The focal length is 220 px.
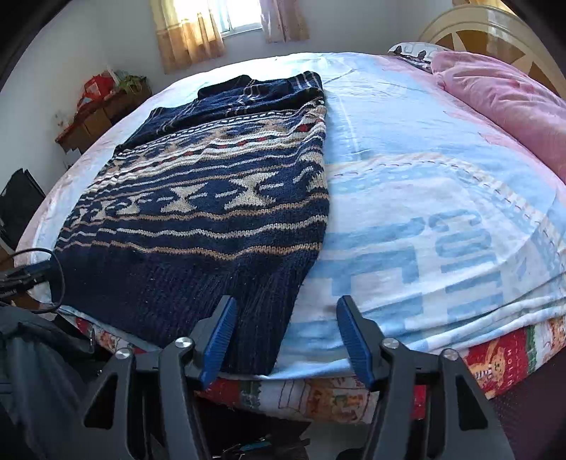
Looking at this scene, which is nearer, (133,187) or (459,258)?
(459,258)

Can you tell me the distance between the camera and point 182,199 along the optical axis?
19.3 cm

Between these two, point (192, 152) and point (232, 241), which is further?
point (192, 152)

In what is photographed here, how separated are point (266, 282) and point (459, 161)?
0.709 feet

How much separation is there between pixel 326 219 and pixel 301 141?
11.1 centimetres

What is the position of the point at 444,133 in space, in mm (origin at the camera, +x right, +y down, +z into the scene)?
(210, -145, 199)

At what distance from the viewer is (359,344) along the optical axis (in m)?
0.077

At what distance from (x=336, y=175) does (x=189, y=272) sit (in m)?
0.144

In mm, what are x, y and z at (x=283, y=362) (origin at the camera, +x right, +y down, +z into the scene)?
(-1, 66, 107)

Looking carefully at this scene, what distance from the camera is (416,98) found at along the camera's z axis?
323 millimetres

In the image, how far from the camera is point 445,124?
0.731 ft

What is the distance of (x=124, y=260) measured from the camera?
160 millimetres

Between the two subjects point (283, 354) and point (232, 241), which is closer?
point (283, 354)

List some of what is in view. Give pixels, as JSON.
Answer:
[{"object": "cluttered wooden desk", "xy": [99, 117]}, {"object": "pink quilt", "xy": [513, 96]}]

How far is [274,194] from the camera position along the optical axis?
174mm

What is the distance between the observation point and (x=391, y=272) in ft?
0.394

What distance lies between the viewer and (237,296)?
130 mm

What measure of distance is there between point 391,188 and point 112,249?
0.265m
